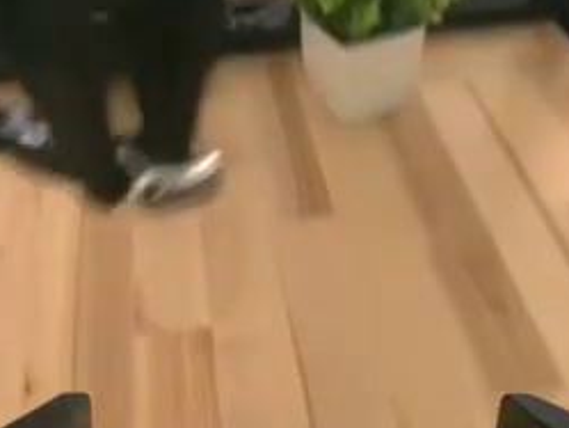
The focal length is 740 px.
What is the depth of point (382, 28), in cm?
47.8
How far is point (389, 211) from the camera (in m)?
0.475
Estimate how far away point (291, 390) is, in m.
0.386
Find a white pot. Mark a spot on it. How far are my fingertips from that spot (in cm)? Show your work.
Where the fingertips would meet: at (308, 427), depth ≈ 11.0 cm
White pot: at (364, 74), depth ≈ 50.5 cm
Ahead = object depth - fingertip depth = 50.5 - 11.0 = 39.5 cm
Right of the fingertips ≈ 7.5 cm
Down from the fingertips ≈ -17.1 cm
Distance = √(ahead² + right² + down²) = √(39.5² + 7.5² + (-17.1)²) = 43.7 cm
